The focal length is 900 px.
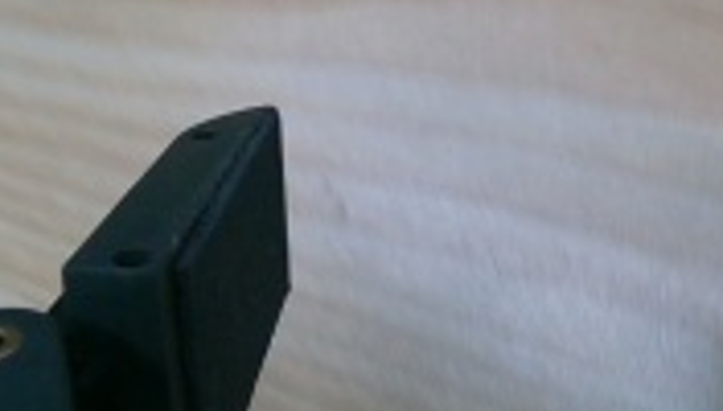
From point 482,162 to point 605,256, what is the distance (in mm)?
24

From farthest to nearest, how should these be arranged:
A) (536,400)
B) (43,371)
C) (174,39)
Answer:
1. (174,39)
2. (536,400)
3. (43,371)

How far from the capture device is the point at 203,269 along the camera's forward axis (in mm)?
75

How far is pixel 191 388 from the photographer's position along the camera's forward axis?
7.4 centimetres

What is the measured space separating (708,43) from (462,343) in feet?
0.21

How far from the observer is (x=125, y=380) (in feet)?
0.24

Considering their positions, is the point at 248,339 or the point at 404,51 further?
the point at 404,51

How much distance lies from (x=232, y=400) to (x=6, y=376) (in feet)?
0.07

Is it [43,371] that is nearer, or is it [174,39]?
[43,371]

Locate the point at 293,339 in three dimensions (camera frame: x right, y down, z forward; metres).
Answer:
(-0.009, 0.019, 0.129)

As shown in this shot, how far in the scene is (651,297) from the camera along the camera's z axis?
120mm

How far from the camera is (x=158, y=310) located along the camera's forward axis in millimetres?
70

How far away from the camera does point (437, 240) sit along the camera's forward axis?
13.1 centimetres

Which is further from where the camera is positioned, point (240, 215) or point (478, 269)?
point (478, 269)

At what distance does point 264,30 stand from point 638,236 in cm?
7.4

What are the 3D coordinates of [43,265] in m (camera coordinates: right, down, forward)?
(-0.048, 0.009, 0.143)

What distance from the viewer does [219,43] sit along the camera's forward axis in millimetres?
159

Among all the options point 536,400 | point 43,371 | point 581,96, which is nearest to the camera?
point 43,371

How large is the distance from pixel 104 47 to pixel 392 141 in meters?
0.06

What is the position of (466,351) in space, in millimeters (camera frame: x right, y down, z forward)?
(15, 20, 122)

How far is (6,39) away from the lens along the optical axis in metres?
0.17

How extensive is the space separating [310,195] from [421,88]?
2.5cm

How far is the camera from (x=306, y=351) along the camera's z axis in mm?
127
